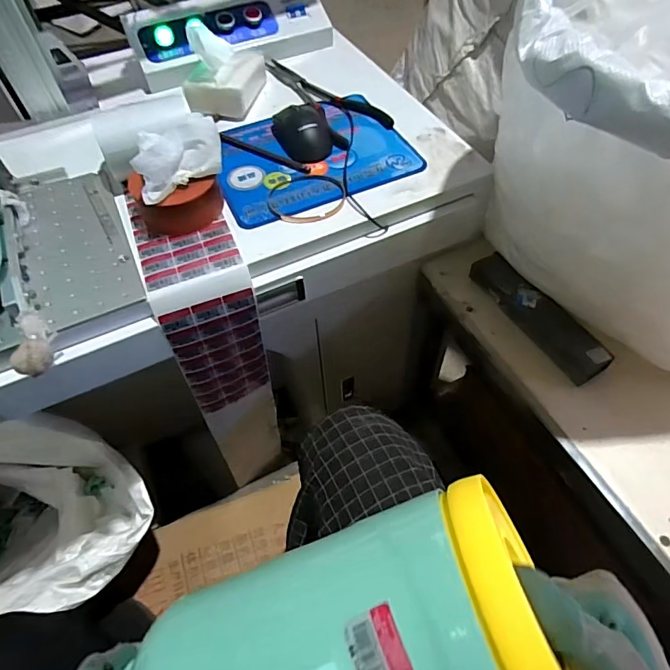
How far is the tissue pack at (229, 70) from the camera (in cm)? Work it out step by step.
Endpoints: (201, 21), (201, 113)
Real size ≈ 13.4 cm
Size in the image = 113 - 21 = 92 px
Focal length ≈ 470 px
Depth = focal length · real size / size in the image = 470 · 13.4 / 92 = 68.5 cm
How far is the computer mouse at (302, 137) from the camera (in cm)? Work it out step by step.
Endpoints: (272, 133), (331, 134)
Real size ≈ 8.1 cm
Size in the image = √((331 - 272)² + (134 - 133)²) = 59 px
Depth = focal length · real size / size in the image = 470 · 8.1 / 59 = 64.5 cm
